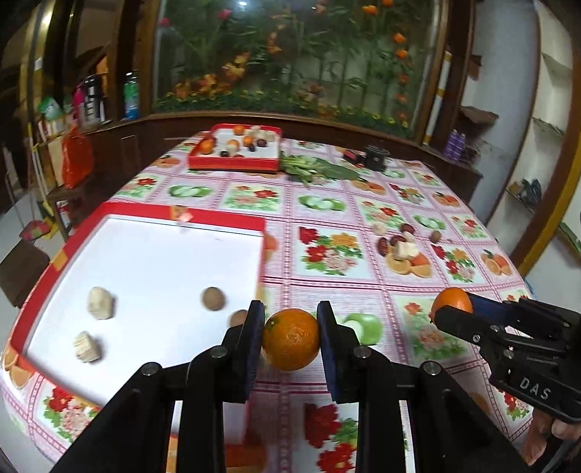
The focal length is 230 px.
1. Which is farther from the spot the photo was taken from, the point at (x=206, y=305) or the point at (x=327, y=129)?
the point at (x=327, y=129)
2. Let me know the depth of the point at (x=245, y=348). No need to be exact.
78 mm
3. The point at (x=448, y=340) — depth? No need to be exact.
186 mm
